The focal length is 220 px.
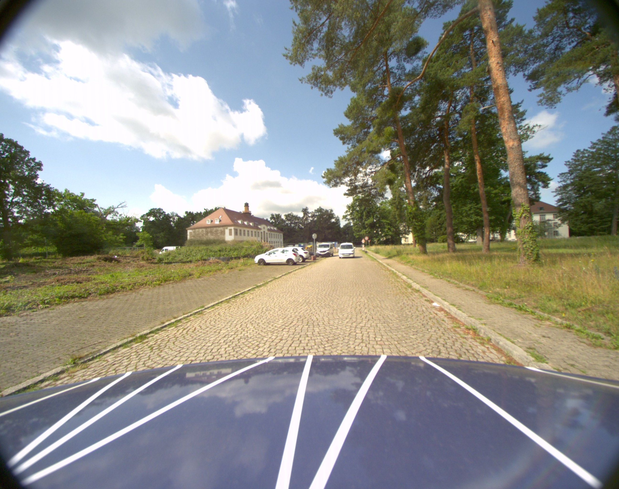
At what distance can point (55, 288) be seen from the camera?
385 inches

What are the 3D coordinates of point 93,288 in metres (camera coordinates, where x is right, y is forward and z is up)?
(-8.78, 8.79, -1.68)

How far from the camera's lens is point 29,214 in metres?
37.9

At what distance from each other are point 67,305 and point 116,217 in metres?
75.0

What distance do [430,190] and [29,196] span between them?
204 ft

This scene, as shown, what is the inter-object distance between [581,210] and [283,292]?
91136mm

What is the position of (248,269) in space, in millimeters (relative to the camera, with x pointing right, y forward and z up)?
(-4750, 16523, -1694)

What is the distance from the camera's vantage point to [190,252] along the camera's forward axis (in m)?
30.9

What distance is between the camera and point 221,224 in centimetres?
7220

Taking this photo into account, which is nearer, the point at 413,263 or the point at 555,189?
the point at 413,263

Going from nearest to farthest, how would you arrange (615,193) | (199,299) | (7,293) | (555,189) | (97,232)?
(199,299), (7,293), (97,232), (615,193), (555,189)

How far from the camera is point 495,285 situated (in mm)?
6380

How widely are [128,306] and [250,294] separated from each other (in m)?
3.67

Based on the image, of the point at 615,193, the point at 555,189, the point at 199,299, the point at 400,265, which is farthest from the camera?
the point at 555,189

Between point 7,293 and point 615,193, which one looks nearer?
point 7,293

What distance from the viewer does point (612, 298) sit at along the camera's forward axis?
4124 millimetres

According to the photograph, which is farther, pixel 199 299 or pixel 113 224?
pixel 113 224

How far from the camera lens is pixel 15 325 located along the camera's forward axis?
17.1 ft

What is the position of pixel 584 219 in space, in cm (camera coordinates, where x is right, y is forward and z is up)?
(7409, 5877, 748)

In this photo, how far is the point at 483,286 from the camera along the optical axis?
653 cm

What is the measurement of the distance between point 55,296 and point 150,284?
289 cm

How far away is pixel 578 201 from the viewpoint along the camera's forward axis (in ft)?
191

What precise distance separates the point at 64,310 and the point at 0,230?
5270cm
